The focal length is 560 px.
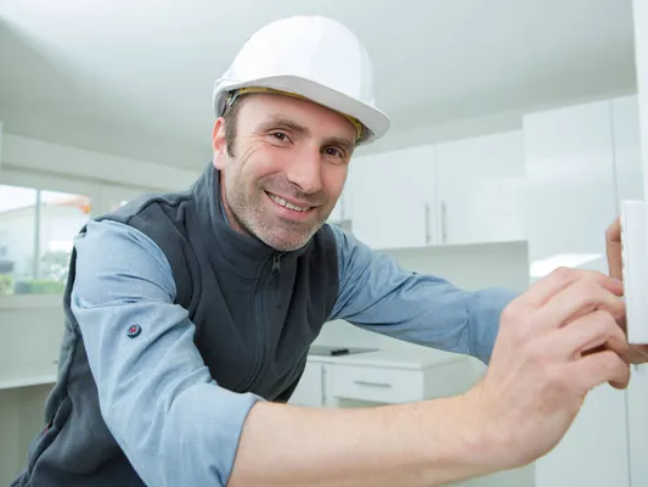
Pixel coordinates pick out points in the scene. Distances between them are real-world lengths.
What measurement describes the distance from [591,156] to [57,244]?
11.5ft

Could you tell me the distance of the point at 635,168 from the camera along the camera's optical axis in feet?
9.17

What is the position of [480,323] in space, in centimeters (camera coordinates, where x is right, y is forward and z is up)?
(30, 105, -15)

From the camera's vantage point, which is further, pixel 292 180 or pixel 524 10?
pixel 524 10

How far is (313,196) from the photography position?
1.06 meters

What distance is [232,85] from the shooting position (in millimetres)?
997

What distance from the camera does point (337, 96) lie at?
37.2 inches

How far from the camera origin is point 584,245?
2883mm

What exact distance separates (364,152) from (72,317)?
12.7ft

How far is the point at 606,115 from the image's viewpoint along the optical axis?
9.49ft

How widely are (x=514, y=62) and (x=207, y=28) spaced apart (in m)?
1.56

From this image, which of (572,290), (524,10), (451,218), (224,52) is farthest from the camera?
(451,218)

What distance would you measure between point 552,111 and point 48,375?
3.26 metres

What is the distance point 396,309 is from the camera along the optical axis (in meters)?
1.25

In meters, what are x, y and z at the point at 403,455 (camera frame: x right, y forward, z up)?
(0.08, 0.56, -0.21)

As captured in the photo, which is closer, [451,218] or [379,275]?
[379,275]

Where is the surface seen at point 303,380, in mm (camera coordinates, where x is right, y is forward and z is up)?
(-141, 3804, -934)

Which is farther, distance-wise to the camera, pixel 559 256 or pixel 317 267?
pixel 559 256

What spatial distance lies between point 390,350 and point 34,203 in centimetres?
273

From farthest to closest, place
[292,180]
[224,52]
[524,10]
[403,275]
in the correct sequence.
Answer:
1. [224,52]
2. [524,10]
3. [403,275]
4. [292,180]

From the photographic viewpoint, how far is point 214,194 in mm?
1156

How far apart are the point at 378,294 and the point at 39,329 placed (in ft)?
11.0

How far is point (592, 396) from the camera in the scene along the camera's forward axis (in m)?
2.79
